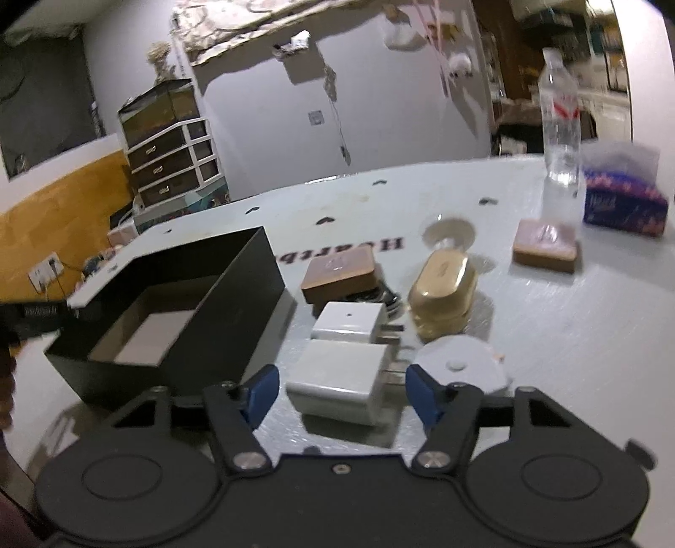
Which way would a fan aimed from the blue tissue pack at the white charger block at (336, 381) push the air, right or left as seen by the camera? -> left
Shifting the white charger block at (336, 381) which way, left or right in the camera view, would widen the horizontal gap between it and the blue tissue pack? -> left
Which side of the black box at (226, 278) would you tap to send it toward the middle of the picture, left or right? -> left
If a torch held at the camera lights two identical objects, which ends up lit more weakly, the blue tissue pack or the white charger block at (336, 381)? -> the blue tissue pack
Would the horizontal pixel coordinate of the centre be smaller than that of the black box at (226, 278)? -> no
